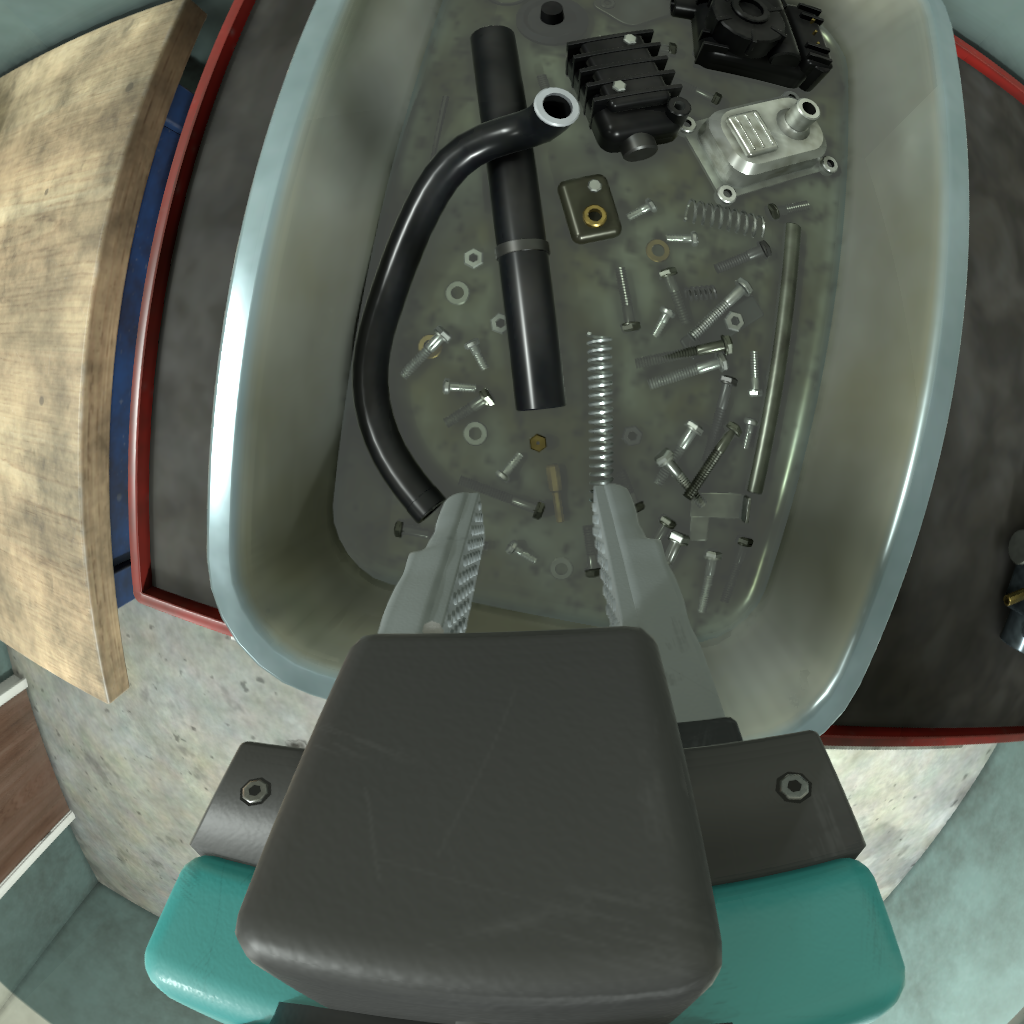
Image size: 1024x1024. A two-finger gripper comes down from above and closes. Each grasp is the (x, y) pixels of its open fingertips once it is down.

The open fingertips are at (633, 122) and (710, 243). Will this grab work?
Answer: No

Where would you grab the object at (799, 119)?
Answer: [[734, 89], [792, 193]]

